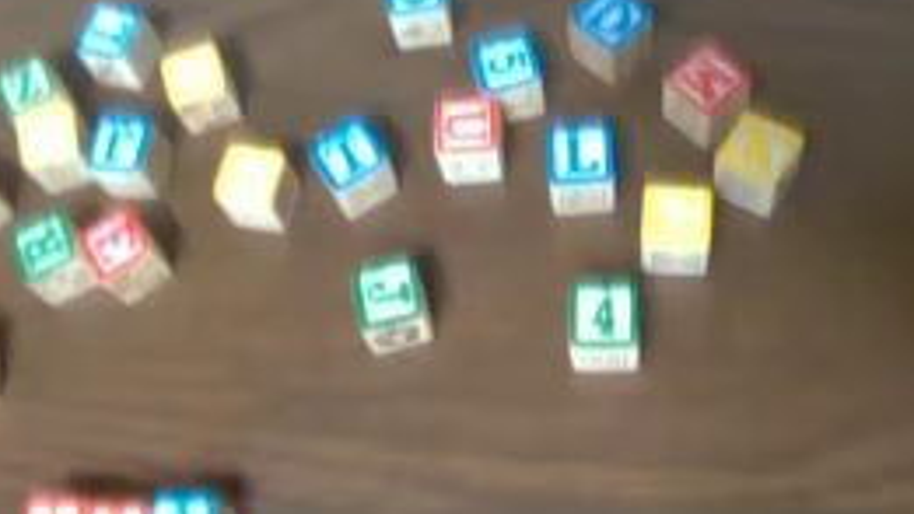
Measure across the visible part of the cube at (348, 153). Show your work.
Actual size: about 4.3 cm
Edges: (332, 126), (377, 200)
Size in pixels = sqrt((377 - 332)^2 + (200 - 126)^2) = 87 px
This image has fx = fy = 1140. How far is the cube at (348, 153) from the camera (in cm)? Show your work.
Depth = focal length * actual size / size in pixels = 1140 * 4.3 / 87 = 56.3 cm
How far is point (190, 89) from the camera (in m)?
0.583
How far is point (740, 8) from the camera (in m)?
0.583
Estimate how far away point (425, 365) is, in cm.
53.5
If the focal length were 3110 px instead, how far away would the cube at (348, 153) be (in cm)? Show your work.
Depth = focal length * actual size / size in pixels = 3110 * 4.3 / 87 = 153.7 cm
